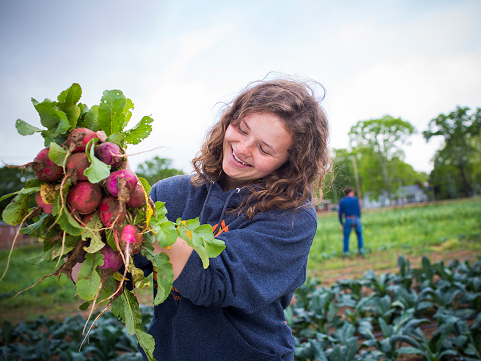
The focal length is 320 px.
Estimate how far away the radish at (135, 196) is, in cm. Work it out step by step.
Edge pixels: (139, 180), (129, 208)
Real span: about 8.5 cm
Span in the image = sqrt((139 - 129)^2 + (208 - 180)^2) = 30 px
Depth = focal length * real span / span in the image = 320 * 8.5 / 30 = 90.7 cm
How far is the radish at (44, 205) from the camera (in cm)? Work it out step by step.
Edge pixels: (35, 196), (52, 212)
Real span: about 6.2 cm
Span in the image = sqrt((52 - 35)^2 + (212 - 196)^2) = 23 px
Depth = focal length * real span / span in the image = 320 * 6.2 / 23 = 86.3 cm
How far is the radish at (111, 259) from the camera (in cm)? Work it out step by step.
Edge pixels: (106, 244), (105, 268)
Real span: about 6.9 cm
Span in the image = sqrt((106 - 105)^2 + (268 - 244)^2) = 24 px
Depth = focal length * real span / span in the image = 320 * 6.9 / 24 = 92.0 cm
